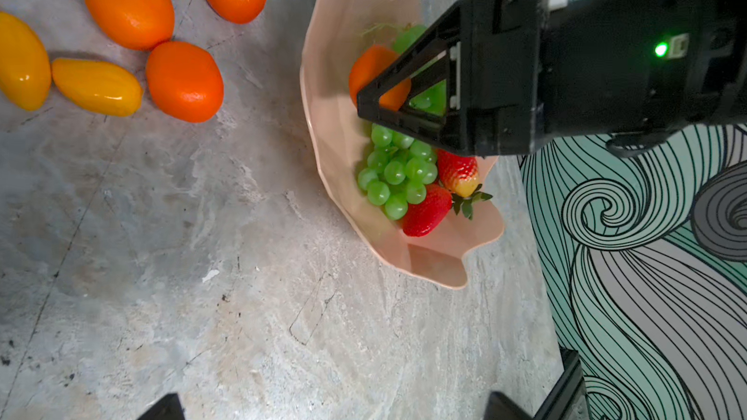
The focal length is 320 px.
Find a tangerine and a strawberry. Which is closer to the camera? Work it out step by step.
Tangerine: pixel (183, 71), depth ≈ 17.9 cm
Strawberry: pixel (424, 214), depth ≈ 26.7 cm
Compare the depths: 17.9 < 26.7
Closer to the camera: tangerine
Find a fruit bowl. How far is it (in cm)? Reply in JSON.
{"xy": [349, 11], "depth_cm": 24.5}
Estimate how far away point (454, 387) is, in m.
0.336
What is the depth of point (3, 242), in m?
0.145
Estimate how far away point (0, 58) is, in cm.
13.9
